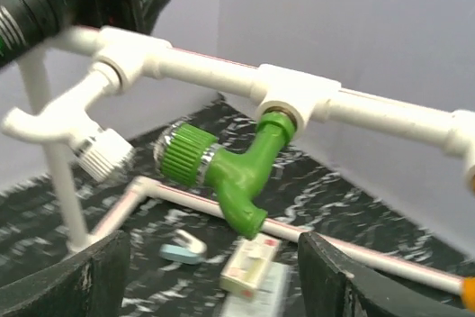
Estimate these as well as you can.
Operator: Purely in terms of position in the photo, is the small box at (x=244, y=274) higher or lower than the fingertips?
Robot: lower
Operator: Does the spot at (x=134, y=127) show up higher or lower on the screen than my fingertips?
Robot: higher
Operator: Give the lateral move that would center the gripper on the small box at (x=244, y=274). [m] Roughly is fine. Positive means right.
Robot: 0.03
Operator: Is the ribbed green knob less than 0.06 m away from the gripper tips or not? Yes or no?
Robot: no
